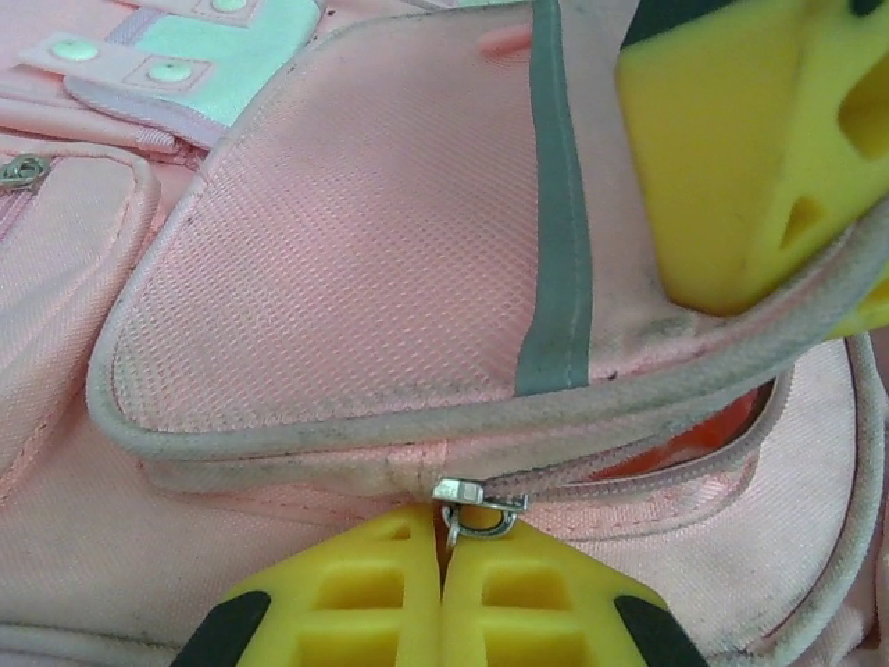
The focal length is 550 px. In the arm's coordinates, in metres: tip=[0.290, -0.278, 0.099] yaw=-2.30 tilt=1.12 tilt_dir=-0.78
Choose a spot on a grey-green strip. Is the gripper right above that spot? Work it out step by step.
Grey-green strip: at (553, 357)
Spot straight below the gripper: (440, 537)
Offset right in the image ≈ 0.011 m
Offset up in the image ≈ 0.014 m
Image right, in the arm's axes = (cos(yaw), sin(yaw)) = (cos(-2.30), sin(-2.30)) = (-0.666, -0.746)
Image up, in the arm's axes = (-sin(yaw), cos(yaw)) = (0.746, -0.666)
Move = offset right · image right + offset up · image up = 0.011 · (-0.666, -0.746) + 0.014 · (0.746, -0.666) = (0.003, -0.018) m
Target = tip + move = (0.290, -0.278) + (0.003, -0.018) = (0.293, -0.296) m
Length of the move = √(0.003² + (-0.018)²) = 0.018 m
Lined up (within 0.02 m)? 0.018 < 0.02, so yes
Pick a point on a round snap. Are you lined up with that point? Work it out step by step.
Round snap: at (70, 49)
Spot straight below the gripper: (440, 537)
Offset right in the image ≈ -0.126 m
Offset up in the image ≈ 0.159 m
Image right, in the arm's axes = (cos(yaw), sin(yaw)) = (cos(-2.30), sin(-2.30)) = (-0.666, -0.746)
Image up, in the arm's axes = (-sin(yaw), cos(yaw)) = (0.746, -0.666)
Move = offset right · image right + offset up · image up = -0.126 · (-0.666, -0.746) + 0.159 · (0.746, -0.666) = (0.203, -0.012) m
Target = tip + move = (0.290, -0.278) + (0.203, -0.012) = (0.493, -0.290) m
Length of the move = √(0.203² + (-0.012)²) = 0.203 m
Lined up (within 0.02 m)? 0.203 ≥ 0.02, so no
